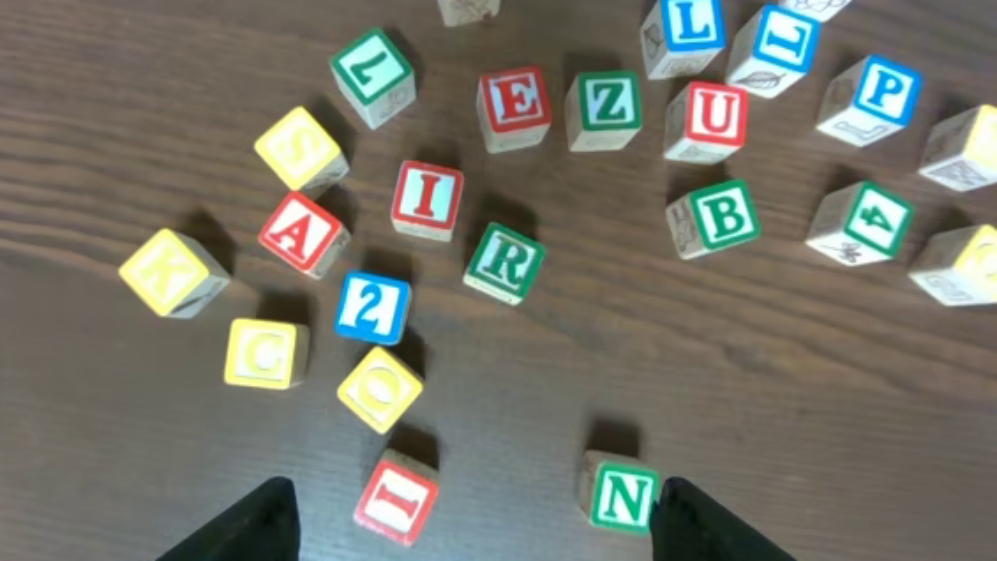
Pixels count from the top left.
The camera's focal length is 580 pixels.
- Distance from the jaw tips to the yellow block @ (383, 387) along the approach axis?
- 15.1 centimetres
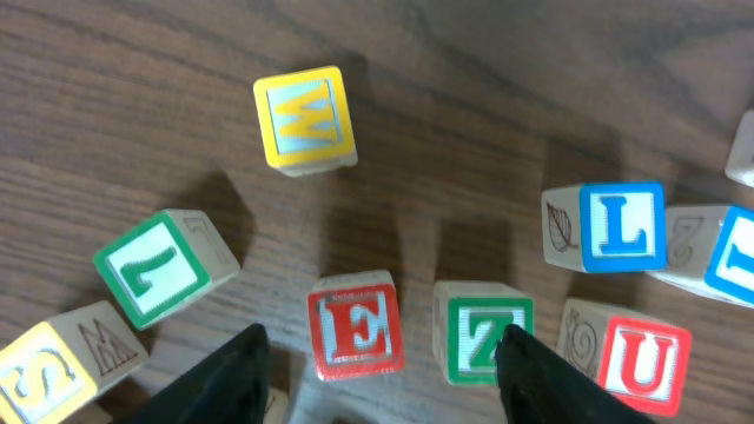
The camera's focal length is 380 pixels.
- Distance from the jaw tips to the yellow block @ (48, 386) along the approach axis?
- 1.6 centimetres
